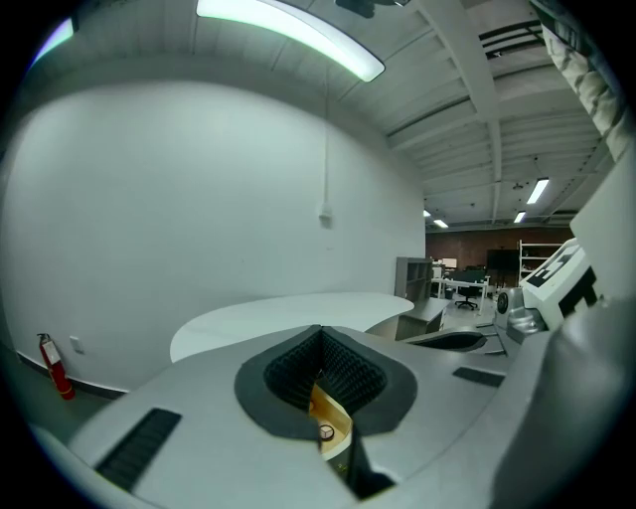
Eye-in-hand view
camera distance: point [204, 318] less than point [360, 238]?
Yes.
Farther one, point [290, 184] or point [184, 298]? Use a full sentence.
Looking at point [290, 184] and point [184, 298], the one further back is point [290, 184].
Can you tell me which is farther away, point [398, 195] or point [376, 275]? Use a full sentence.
Comparing point [398, 195] with point [376, 275], the object at greater depth is point [398, 195].
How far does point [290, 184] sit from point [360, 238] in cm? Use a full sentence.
Between point [360, 238] and point [290, 184], the distance is 70.4 centimetres.
